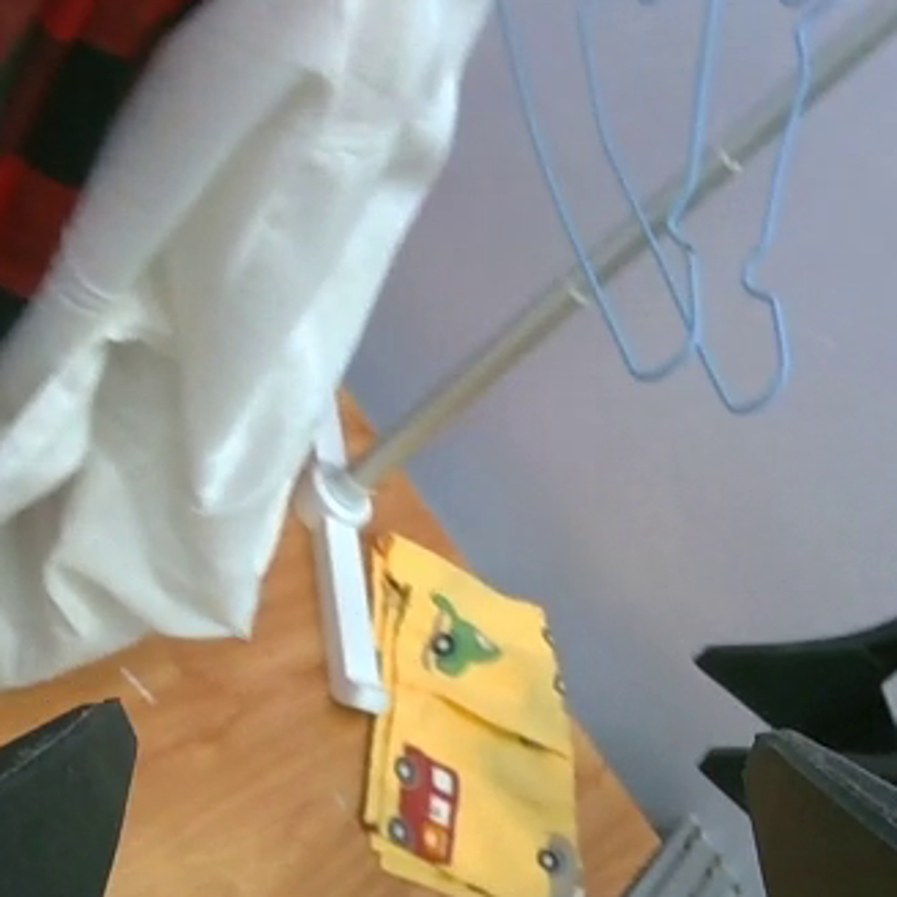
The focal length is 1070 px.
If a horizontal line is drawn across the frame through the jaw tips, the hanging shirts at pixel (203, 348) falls above it.
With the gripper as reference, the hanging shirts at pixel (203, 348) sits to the left.
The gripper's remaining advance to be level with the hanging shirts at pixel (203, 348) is 8.9 in.
